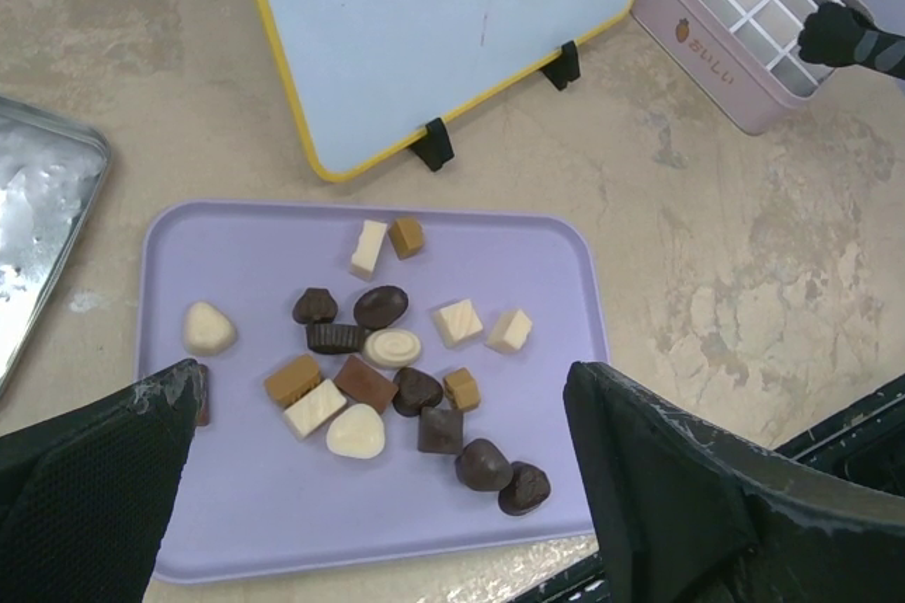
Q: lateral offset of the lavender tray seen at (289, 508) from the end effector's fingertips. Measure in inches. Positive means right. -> -2.8
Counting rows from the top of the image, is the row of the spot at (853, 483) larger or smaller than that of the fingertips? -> Larger.
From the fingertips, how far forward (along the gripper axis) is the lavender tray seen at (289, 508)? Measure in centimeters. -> 5.1
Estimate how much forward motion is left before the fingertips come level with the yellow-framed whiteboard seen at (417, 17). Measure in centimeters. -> 29.6
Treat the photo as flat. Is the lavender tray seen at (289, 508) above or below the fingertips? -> Below.
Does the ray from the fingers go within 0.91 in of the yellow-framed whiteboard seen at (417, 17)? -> No.
